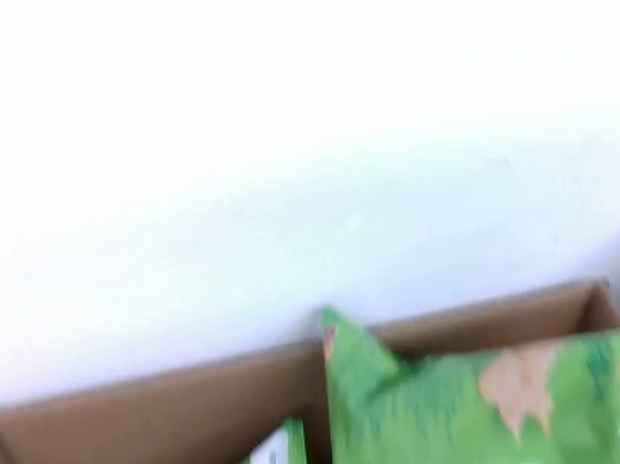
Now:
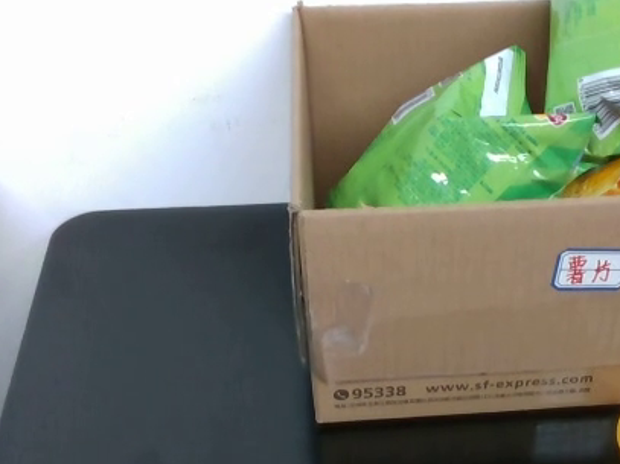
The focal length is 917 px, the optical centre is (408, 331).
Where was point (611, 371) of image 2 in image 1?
out of view
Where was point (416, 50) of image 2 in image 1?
[163, 423]
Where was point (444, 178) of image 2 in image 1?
out of view
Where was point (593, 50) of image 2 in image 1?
out of view
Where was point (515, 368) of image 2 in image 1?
out of view
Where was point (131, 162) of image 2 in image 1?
out of view
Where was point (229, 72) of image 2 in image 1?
out of view
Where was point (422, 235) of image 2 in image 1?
out of view
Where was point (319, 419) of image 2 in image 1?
out of view
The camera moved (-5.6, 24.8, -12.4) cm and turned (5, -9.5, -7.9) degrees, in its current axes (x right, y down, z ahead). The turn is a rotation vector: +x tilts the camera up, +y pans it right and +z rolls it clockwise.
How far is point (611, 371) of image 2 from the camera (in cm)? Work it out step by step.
In image 1: out of view, so can't triangulate
Estimated depth: about 50.6 cm
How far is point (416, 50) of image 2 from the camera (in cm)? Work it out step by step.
In image 1: (163, 423)
Lens distortion: small
Without the rotation = (163, 423) rotated by (-5, 9.5, 7.9) degrees = (303, 477)
Shift in y = 477 - 50 = 427 px
Pixels from centre = 477 - 331 = 146 px
Depth = (focal length * move down - pixels from centre * move ahead) / shift = (917 * 24.8 - 146 * (-12.4)) / 427 = (22741.6 - (-1810.4)) / 427 = 24552 / 427 = 57.5 cm
